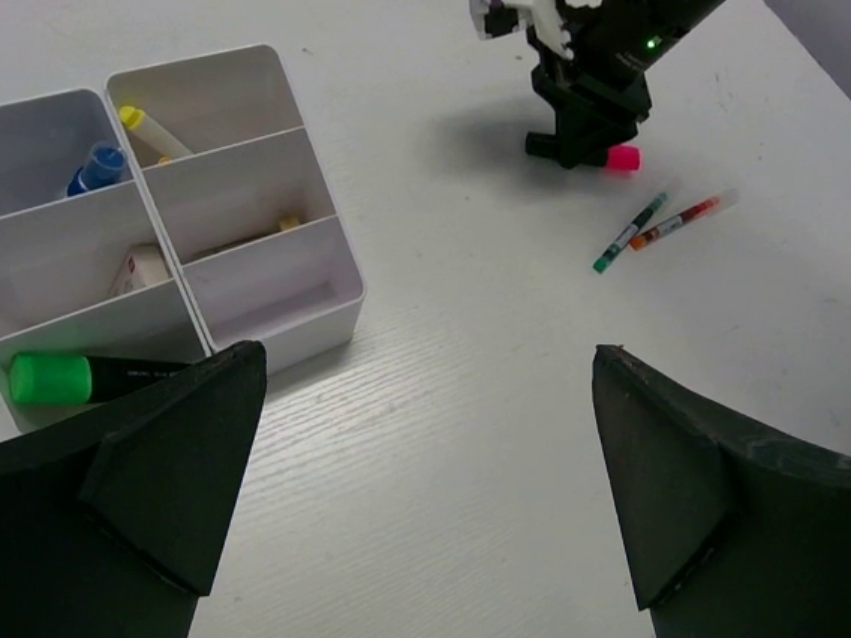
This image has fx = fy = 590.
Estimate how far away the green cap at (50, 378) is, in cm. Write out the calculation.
Actual size ≈ 2.5 cm
Endpoints: (50, 354), (50, 403)
Apparent size = 403 − 354 = 49 px
Depth = focal length × actual size / apparent size = 590 × 2.5 / 49 = 30.1 cm
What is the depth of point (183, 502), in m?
0.104
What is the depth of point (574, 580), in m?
0.377
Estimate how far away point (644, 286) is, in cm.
49.3
